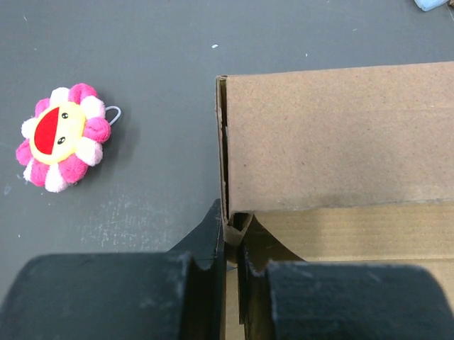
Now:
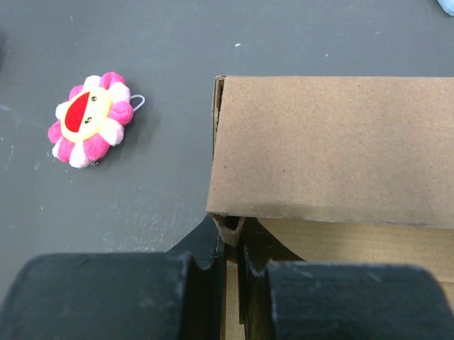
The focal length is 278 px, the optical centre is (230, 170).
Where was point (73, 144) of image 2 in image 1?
[47, 166]
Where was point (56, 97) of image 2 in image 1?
[19, 112]
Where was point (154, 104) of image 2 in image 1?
[132, 115]
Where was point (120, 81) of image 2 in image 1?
[92, 94]
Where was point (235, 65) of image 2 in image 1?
[213, 68]
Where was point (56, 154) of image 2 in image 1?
[28, 178]
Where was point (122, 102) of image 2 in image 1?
[97, 118]
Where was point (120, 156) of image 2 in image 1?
[100, 174]
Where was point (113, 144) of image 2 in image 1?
[93, 164]
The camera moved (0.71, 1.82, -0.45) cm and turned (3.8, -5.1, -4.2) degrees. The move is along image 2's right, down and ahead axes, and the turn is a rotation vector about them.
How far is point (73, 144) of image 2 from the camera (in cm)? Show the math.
Same point in image 1: (47, 166)
Lens distortion: small
Corrected for the turn = (47, 166) rotated by (-3.8, 5.1, 4.2) degrees = (81, 172)
Disparity in y = 172 - 144 = 28 px
Pixels from centre = 172 - 170 = 2 px
Depth = (focal length * move down - pixels from centre * move ahead) / disparity = (278 * 1.82 - 2 * (-0.45)) / 28 = (505.96 - (-0.9)) / 28 = 506.86 / 28 = 18.1 cm
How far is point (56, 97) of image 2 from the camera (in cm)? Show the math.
Same point in image 1: (19, 112)
Lens distortion: small
Corrected for the turn = (19, 112) rotated by (-3.8, 5.1, 4.2) degrees = (62, 121)
Disparity in y = 121 - 97 = 24 px
Pixels from centre = 121 - 170 = -49 px
Depth = (focal length * move down - pixels from centre * move ahead) / disparity = (278 * 1.82 - (-49) * (-0.45)) / 24 = (505.96 - 22.05) / 24 = 483.91 / 24 = 20.2 cm
